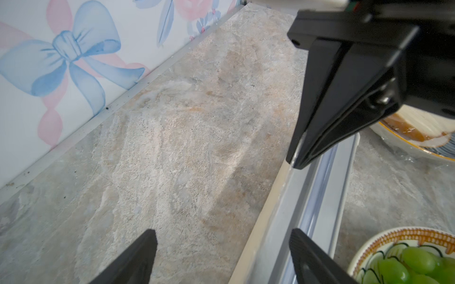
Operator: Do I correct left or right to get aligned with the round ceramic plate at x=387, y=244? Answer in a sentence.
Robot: Relative to the gripper, the round ceramic plate at x=387, y=244 is on the right.
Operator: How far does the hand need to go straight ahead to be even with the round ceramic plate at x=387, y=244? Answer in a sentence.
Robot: Along the gripper's pointing direction, the round ceramic plate at x=387, y=244 lies ahead of the fingertips by 1.2 inches.
